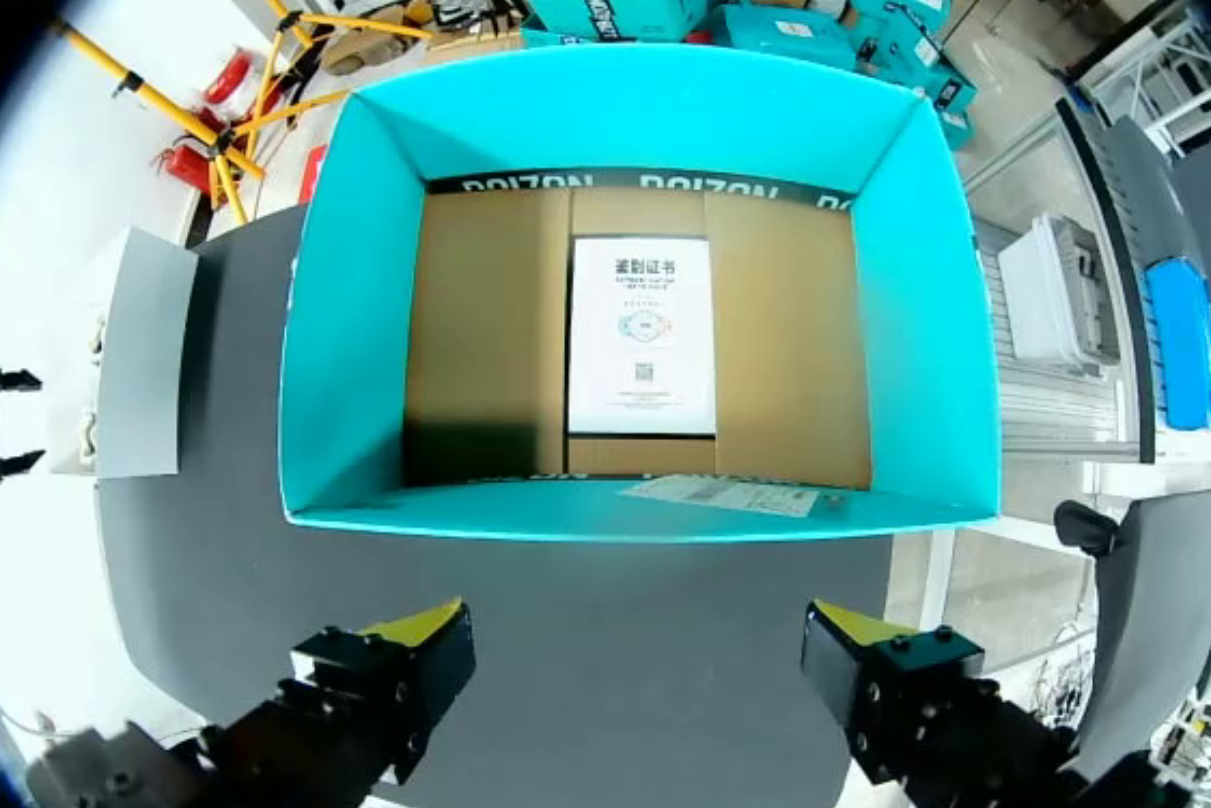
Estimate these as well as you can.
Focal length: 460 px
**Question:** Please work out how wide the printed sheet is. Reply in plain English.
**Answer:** The printed sheet has a width of 0.112 m.

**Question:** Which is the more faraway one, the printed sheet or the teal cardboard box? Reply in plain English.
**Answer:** In terms of distance to the camera, between the printed sheet and the teal cardboard box the larger belongs to the printed sheet.

